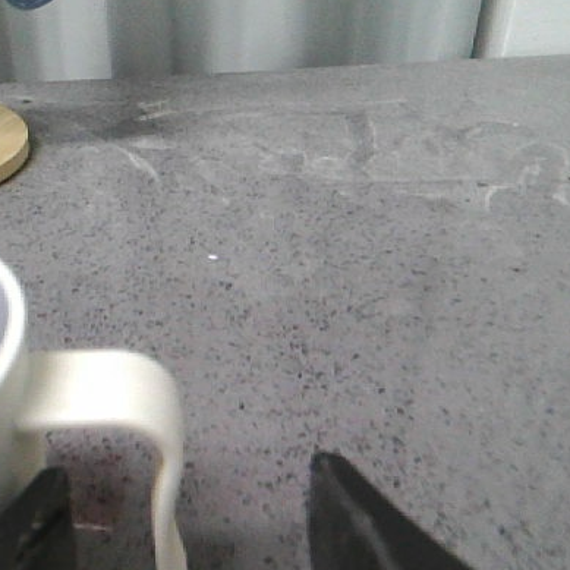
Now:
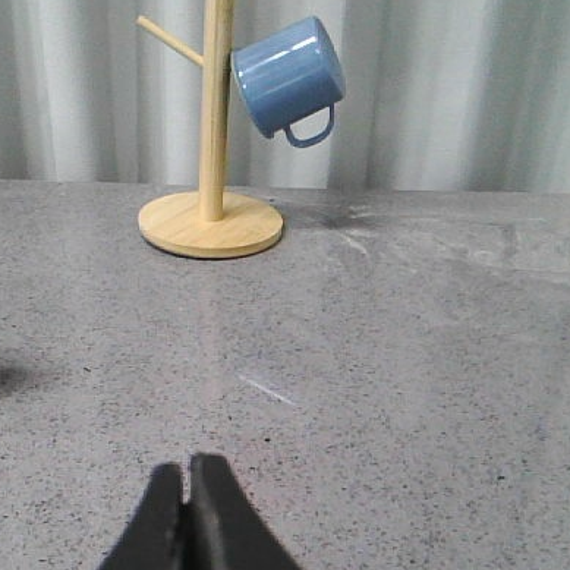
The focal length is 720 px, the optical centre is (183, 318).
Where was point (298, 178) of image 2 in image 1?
[72, 65]
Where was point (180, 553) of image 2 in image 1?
on the gripper
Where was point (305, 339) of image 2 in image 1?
hidden
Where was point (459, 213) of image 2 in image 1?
[291, 101]
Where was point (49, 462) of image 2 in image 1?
out of view
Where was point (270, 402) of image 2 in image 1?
out of view
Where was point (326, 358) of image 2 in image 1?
hidden
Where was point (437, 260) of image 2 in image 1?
[260, 178]
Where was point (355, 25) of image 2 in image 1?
out of view
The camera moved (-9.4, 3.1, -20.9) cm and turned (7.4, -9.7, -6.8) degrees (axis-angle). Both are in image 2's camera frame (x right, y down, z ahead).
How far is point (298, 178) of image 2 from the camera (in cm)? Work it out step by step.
Match in image 1: (72, 65)
Lens distortion: small
Without the rotation = (72, 65) rotated by (-7.4, 9.7, 6.8) degrees = (220, 163)
Parallax in x = 220 - 298 = -78 px
Pixels from centre = 220 - 183 = 37 px
Depth = (focal length * move right - pixels from centre * move ahead) / parallax = (720 * (-9.4) - 37 * (-20.9)) / (-78) = (-6768 - (-773.3)) / (-78) = -5994.7 / (-78) = 76.9 cm
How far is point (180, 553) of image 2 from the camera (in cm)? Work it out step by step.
Match in image 1: it moves with the camera, so can't triangulate
Estimated depth ~ 8.7 cm
